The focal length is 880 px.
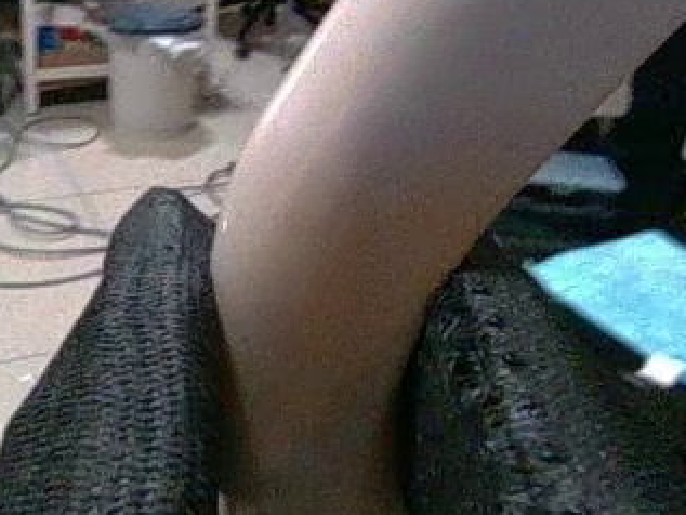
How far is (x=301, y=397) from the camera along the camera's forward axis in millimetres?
77

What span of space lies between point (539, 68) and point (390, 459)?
0.121 ft

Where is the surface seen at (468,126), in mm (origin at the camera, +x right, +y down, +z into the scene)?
(10, -10, 70)

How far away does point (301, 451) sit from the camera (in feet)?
0.26

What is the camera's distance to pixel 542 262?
0.90 m

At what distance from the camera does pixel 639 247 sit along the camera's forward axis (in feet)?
3.12

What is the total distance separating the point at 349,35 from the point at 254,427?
0.115 feet

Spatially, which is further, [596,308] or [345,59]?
[596,308]

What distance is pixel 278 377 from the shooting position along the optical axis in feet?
0.25

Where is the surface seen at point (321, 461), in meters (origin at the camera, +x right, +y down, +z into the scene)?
(-0.002, 0.018, 0.081)

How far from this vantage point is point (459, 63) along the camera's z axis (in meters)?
0.07

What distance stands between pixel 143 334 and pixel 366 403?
0.02m

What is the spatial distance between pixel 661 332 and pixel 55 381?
0.82 meters

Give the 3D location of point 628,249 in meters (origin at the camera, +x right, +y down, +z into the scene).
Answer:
(0.286, -0.010, 0.944)

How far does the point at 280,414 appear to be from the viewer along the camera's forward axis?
7.8 centimetres

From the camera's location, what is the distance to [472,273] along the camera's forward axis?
7.8cm

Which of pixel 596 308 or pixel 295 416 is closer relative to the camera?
pixel 295 416

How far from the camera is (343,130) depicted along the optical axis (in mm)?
73

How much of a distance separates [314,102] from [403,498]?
37mm
